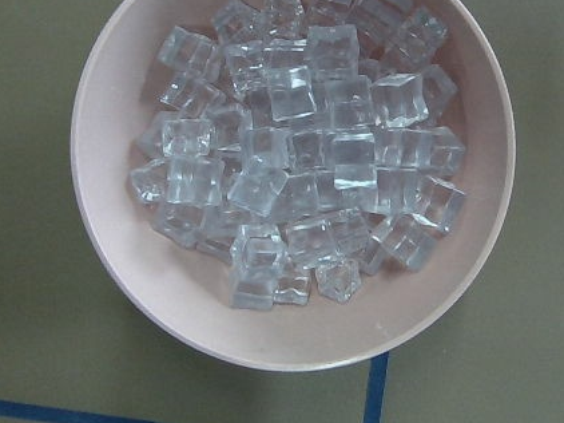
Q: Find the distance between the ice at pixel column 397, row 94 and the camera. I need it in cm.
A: 31.2 cm
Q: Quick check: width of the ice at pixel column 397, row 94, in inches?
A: 1.0 in
